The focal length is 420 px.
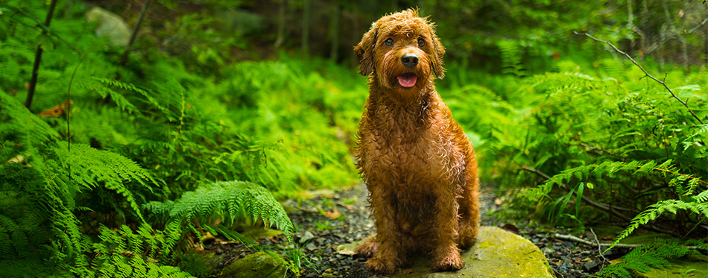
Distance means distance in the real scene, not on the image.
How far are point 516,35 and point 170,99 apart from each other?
28.5 feet

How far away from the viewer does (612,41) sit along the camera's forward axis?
6551mm

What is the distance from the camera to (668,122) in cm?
357

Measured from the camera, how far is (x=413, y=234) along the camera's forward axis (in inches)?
136

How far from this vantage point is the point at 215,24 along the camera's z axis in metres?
10.2

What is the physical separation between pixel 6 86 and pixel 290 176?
11.3ft

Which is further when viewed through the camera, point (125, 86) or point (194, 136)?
point (194, 136)

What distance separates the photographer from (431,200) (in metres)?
3.25

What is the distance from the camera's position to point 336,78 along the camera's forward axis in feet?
41.1

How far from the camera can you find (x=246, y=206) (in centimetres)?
290

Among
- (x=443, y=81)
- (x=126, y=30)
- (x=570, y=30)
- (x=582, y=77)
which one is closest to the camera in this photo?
(x=582, y=77)

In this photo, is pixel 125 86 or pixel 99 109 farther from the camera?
pixel 99 109

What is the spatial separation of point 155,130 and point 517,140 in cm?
401

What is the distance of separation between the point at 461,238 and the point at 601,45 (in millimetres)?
6216

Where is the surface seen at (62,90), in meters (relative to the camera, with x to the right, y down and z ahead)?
(-3.30, -0.55, 4.77)

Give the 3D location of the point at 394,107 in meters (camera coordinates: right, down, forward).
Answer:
(0.29, -0.22, 3.00)

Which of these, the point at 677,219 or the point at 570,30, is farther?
the point at 570,30

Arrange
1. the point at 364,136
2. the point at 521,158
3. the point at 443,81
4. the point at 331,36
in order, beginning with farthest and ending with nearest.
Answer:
the point at 331,36
the point at 443,81
the point at 521,158
the point at 364,136

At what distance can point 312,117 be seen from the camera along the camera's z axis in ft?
26.4

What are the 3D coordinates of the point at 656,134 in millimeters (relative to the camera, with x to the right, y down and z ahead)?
(2537, -38, 3531)

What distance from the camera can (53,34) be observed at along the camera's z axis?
3.80 m

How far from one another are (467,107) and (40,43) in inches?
250

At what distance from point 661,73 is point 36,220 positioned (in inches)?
276
